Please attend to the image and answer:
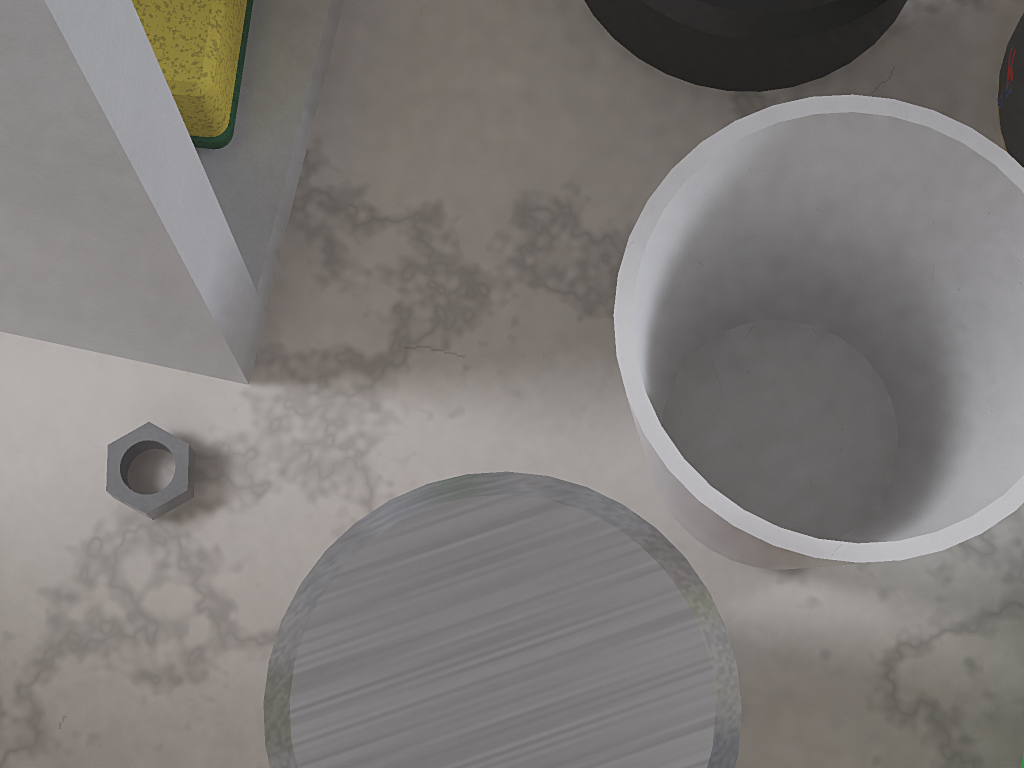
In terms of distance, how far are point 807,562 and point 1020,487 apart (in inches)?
1.58

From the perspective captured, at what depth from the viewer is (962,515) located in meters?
0.317

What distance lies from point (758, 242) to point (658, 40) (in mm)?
59

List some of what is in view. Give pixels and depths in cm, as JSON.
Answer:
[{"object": "cup", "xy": [830, 334], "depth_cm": 40.6}]

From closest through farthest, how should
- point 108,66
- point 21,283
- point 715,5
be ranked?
point 108,66 → point 21,283 → point 715,5

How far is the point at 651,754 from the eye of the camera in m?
0.270

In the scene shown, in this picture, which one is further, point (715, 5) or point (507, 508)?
point (715, 5)

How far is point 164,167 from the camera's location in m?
0.295

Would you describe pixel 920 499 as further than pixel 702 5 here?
No

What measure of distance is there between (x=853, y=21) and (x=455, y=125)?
0.280 feet

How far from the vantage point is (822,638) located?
39.6 centimetres

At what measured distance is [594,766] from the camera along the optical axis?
0.270 m

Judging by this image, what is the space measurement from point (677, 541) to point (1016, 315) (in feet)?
0.299

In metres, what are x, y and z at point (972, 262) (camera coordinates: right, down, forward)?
(0.080, -0.021, 0.347)

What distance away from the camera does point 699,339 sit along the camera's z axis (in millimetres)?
400

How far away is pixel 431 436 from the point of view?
0.404 m

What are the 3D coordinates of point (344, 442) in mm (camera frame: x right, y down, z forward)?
(-34, 12, 404)

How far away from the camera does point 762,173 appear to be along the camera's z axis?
1.115 feet
